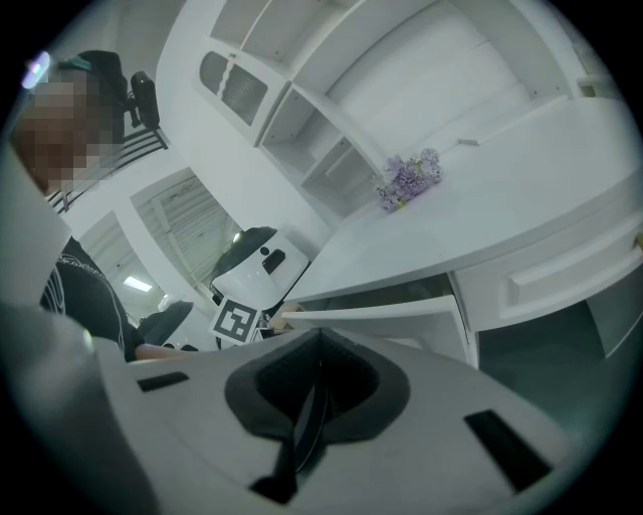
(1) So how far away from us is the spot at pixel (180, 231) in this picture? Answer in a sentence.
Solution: The depth is 242.2 cm.
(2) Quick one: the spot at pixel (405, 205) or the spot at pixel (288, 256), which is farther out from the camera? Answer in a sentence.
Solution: I think the spot at pixel (288, 256).
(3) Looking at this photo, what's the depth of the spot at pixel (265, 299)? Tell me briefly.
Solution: 75.3 cm.
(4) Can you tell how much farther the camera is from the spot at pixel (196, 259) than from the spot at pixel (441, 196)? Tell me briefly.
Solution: Close to 354.3 cm.
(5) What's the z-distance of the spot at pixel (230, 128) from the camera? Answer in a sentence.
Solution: I'd say 81.4 cm.
